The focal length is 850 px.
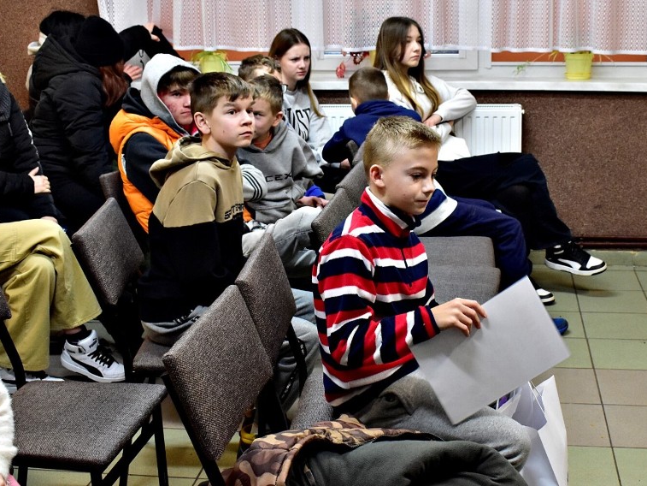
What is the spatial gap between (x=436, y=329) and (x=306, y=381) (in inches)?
24.0

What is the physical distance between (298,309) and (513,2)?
7.34 feet

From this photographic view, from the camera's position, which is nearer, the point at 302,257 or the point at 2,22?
the point at 302,257

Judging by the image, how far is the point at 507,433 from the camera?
184 centimetres

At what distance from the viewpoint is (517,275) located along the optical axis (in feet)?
11.2

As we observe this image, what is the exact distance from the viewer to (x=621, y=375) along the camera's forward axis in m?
3.18

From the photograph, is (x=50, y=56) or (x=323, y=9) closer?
(x=50, y=56)

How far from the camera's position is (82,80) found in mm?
3616

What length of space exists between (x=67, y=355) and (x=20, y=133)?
930 millimetres

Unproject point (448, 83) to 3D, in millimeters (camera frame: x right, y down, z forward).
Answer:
(651, -831, 4440)

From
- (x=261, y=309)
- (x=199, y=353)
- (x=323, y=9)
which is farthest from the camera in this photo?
(x=323, y=9)

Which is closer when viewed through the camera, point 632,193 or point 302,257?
point 302,257

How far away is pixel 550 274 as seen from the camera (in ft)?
14.3

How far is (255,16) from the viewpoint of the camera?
170 inches

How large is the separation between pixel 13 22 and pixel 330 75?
173cm

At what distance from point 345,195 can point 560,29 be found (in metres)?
1.84

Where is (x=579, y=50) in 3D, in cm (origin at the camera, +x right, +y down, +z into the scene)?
(126, -94, 419)

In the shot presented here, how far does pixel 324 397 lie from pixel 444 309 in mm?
497

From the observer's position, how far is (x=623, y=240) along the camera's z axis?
4465 millimetres

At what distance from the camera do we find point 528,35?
419cm

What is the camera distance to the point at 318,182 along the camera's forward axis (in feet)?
13.1

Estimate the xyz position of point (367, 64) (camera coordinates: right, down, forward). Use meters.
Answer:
(0.24, -0.96, 4.60)

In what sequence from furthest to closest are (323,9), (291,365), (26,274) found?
(323,9)
(26,274)
(291,365)
